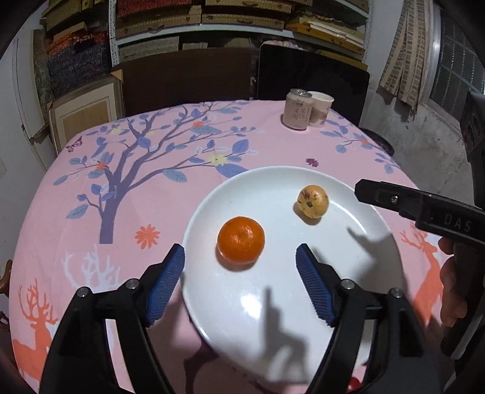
In the camera image, which way should you not move to go from the paper cup @ (322, 101) toward the orange @ (241, 235), right or left? Answer: right
If a plate must go to the right of both the paper cup @ (322, 101) and the orange @ (241, 235) in the image, which one must it go beside, the orange @ (241, 235) or the paper cup @ (322, 101)? Answer: the paper cup
